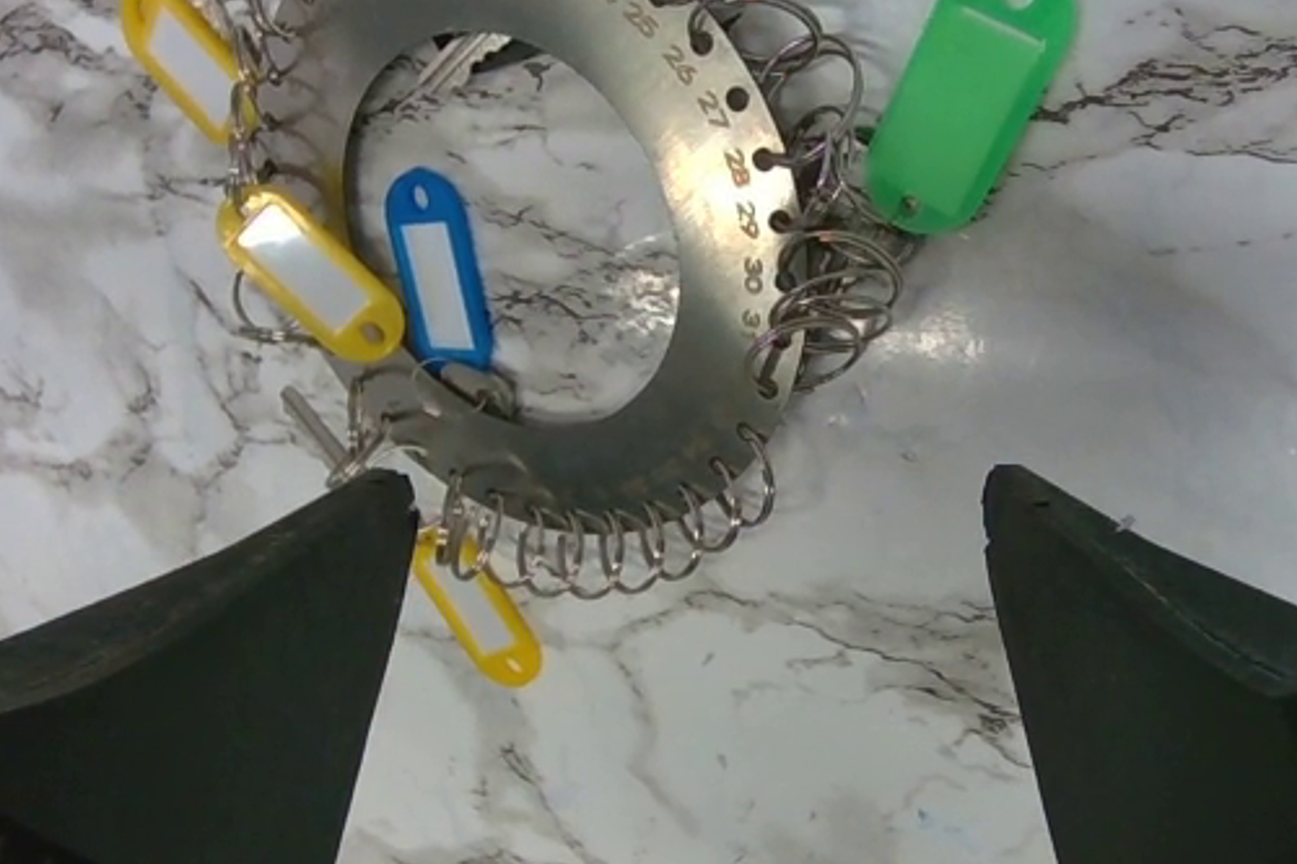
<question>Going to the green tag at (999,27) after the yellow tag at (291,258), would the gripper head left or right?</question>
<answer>Right.</answer>
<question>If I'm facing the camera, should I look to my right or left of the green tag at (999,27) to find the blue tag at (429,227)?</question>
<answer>Right.</answer>
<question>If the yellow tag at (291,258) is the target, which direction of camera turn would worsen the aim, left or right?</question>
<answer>Right.</answer>
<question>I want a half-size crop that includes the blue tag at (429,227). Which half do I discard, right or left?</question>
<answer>Right.</answer>
